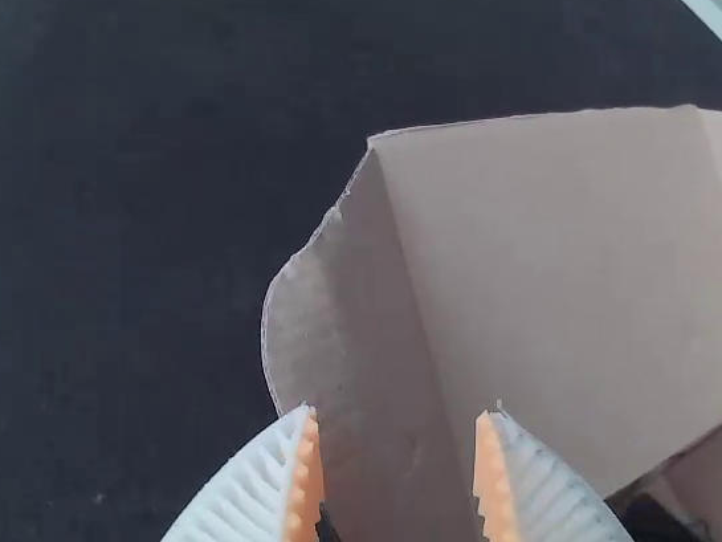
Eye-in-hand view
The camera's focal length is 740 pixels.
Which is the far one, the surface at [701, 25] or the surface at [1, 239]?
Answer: The surface at [701, 25]
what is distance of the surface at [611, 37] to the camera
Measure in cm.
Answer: 61.2 centimeters
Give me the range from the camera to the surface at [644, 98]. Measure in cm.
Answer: 55.6 centimeters
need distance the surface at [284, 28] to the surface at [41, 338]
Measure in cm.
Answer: 28.7 centimeters
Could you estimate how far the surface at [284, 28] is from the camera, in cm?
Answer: 48.4 centimeters
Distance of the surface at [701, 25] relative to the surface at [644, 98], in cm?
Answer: 26.6 centimeters
